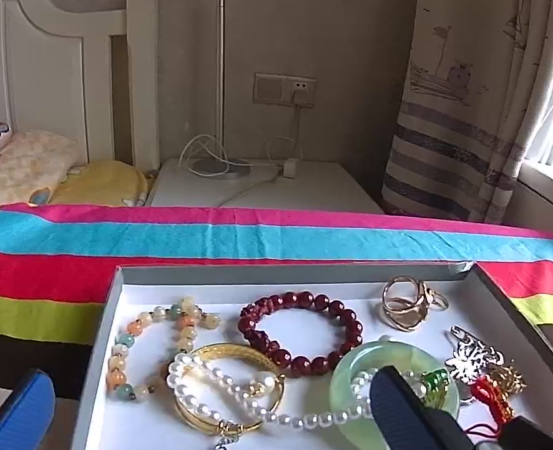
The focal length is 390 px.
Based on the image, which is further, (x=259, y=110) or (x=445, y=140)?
(x=259, y=110)

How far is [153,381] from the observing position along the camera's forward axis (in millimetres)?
193

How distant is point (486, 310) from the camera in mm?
278

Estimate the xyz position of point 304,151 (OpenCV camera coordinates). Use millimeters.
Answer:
(87, -216, 1123)

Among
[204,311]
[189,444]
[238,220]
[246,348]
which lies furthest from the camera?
[238,220]

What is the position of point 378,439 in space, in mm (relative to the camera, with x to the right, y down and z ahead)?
(54, 102, 163)

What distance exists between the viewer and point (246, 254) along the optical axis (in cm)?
34.0

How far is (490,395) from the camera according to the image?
195mm

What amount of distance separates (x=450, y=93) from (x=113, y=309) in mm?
815

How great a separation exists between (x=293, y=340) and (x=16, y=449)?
0.193 m

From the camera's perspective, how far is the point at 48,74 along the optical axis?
2.833ft

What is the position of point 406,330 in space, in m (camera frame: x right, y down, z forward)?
(0.096, 0.073, 0.262)

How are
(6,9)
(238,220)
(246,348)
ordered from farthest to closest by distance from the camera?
(6,9) → (238,220) → (246,348)

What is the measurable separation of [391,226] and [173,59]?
800 mm

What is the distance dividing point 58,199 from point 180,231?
1.862ft

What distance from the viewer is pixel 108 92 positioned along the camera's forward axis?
92.5cm

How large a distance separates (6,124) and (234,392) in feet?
3.213

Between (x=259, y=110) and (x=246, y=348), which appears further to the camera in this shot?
(x=259, y=110)

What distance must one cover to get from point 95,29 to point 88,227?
76.4cm

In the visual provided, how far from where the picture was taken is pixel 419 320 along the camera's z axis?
0.882ft

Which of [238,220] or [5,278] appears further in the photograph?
[238,220]

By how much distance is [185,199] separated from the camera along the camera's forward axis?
79.9cm

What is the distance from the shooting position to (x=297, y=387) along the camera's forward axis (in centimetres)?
20.7
